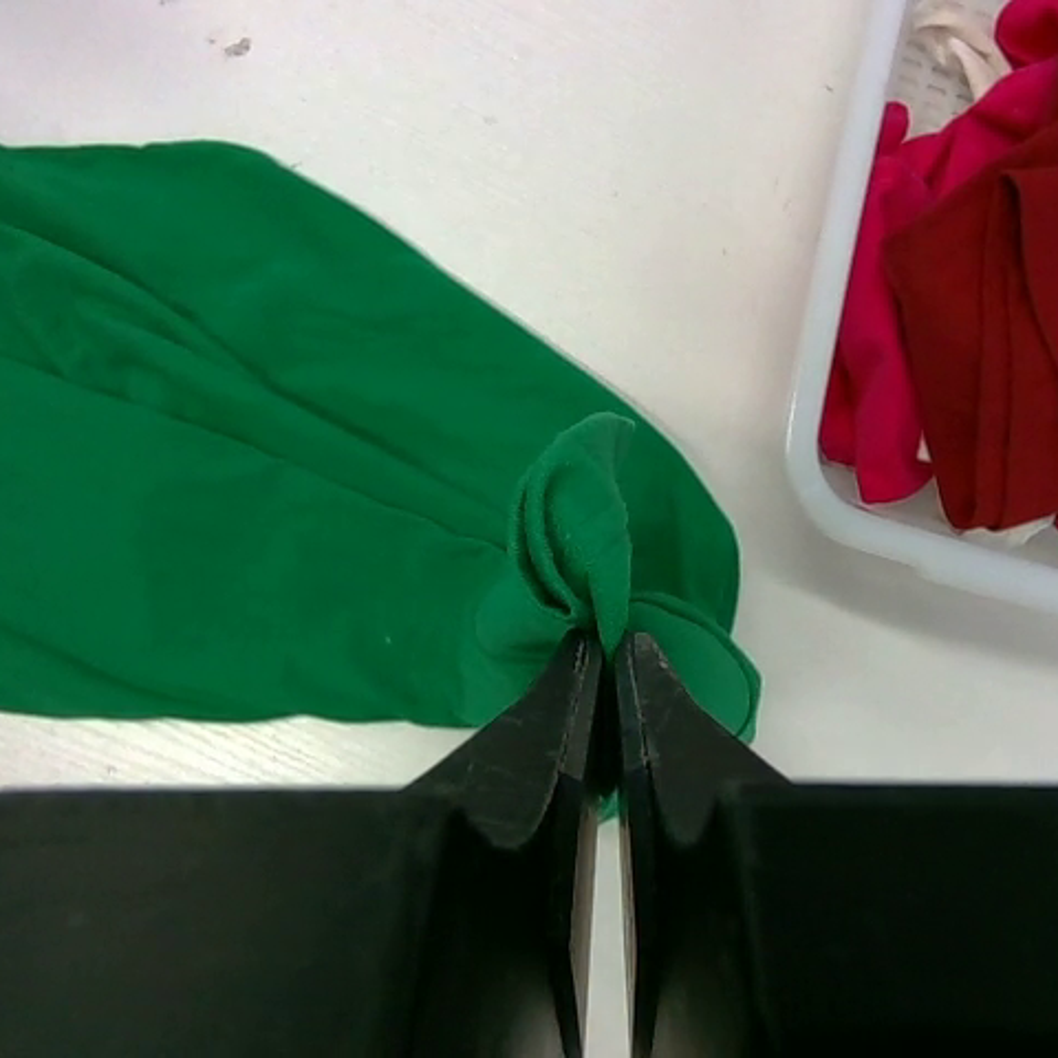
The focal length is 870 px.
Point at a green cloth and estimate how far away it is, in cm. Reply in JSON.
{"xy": [245, 472], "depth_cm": 37.8}
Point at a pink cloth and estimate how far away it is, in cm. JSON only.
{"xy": [871, 428], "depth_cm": 37.0}
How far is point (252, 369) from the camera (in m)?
0.384
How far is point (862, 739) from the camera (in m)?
0.419
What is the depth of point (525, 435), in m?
0.395
